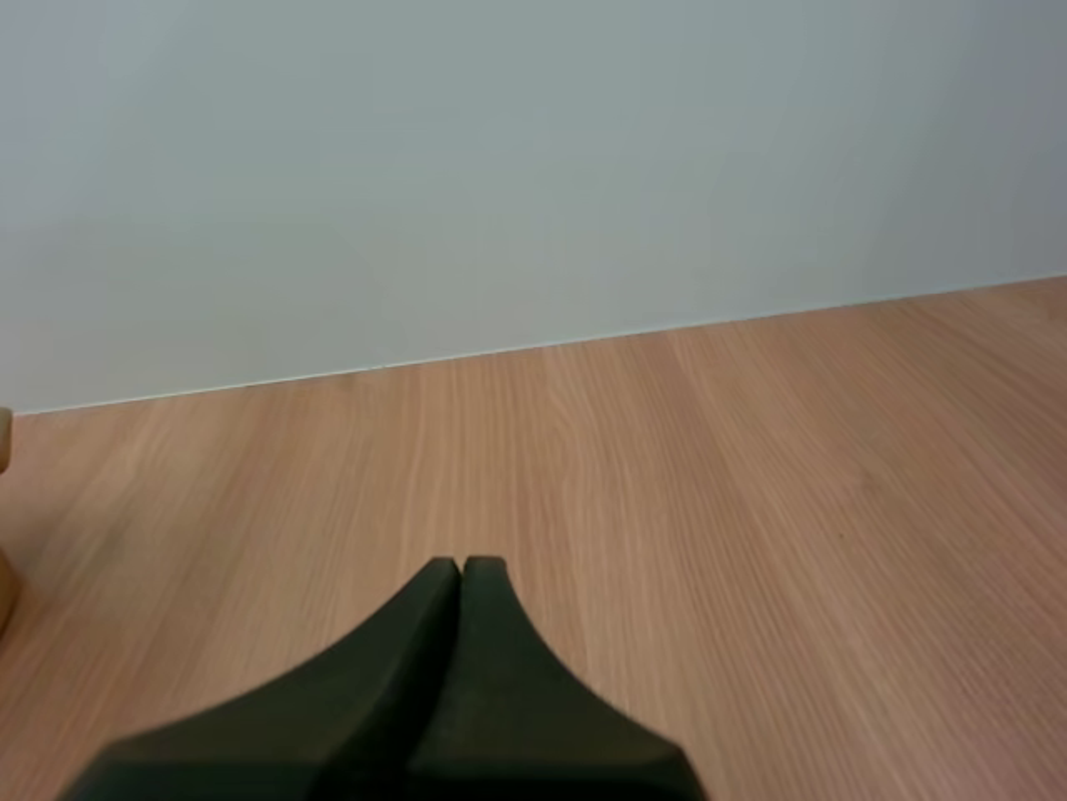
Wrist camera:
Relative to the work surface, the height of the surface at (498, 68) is 17.3 centimetres.
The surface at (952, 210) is 5.9 centimetres above the work surface.
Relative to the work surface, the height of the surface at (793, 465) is 0.0 centimetres.
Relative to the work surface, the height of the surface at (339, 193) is 12.1 centimetres.
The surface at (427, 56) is 18.3 centimetres above the work surface.
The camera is 21.9 centimetres above the work surface.
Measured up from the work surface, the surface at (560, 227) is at 8.3 centimetres.
